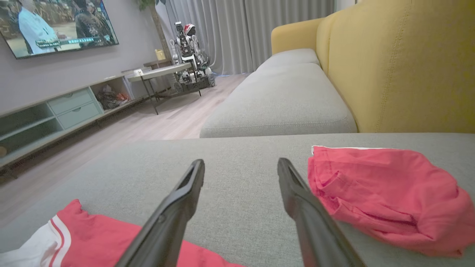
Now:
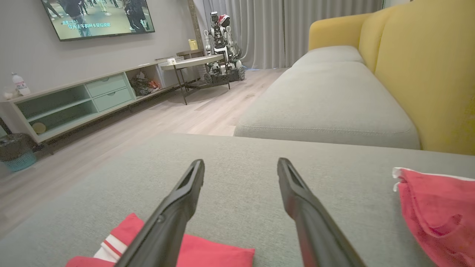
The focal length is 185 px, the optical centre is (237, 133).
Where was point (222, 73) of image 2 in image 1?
[192, 81]
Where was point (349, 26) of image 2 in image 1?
[305, 30]
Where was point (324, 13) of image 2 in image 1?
[284, 19]
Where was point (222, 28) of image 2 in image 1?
[187, 37]
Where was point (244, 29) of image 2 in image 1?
[211, 37]
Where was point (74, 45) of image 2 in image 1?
[32, 62]
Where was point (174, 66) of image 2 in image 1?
[141, 77]
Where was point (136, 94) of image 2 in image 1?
[104, 108]
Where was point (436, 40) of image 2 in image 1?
[359, 41]
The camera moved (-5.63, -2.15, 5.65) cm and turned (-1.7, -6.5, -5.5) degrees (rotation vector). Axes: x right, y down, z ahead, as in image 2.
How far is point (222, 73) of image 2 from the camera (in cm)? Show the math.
In image 1: (192, 81)
Lens distortion: small
Without the rotation = (192, 81) rotated by (1.7, 6.5, 5.5) degrees = (219, 73)
Parallax in x = 219 - 222 = -3 px, too small to triangulate
Estimated depth ≈ 289.4 cm
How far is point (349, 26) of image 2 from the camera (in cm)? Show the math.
In image 1: (305, 30)
Lens distortion: small
Without the rotation = (305, 30) rotated by (1.7, 6.5, 5.5) degrees = (342, 25)
Parallax in x = 342 - 349 = -7 px, too small to triangulate
Estimated depth ≈ 201.0 cm
